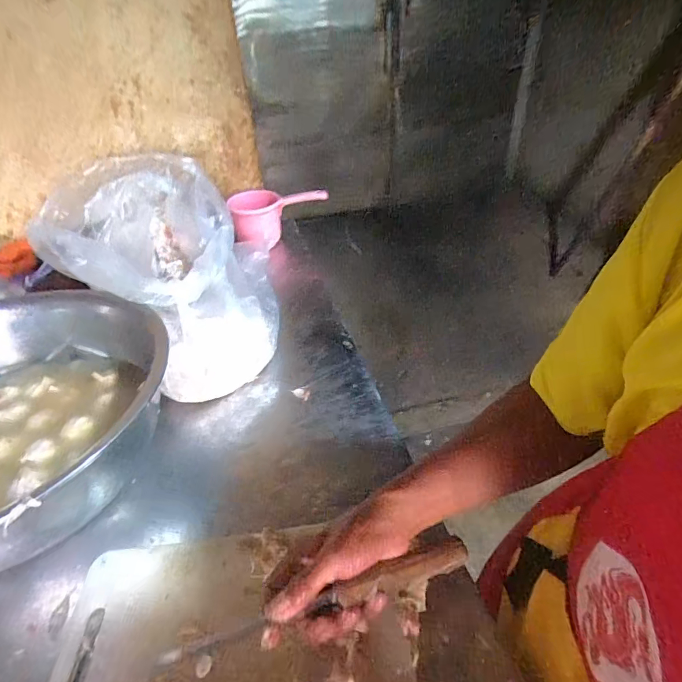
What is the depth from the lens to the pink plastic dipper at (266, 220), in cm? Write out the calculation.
Edges: (228, 199), (326, 200)
Physical size across the line of sight: about 26.1 cm
Size in the image = sqrt((326 - 228)^2 + (200 - 199)^2) = 98 px
Focal length: about 420 px
Distance = focal length * physical size / size in the image = 420 * 26.1 / 98 = 111.9 cm
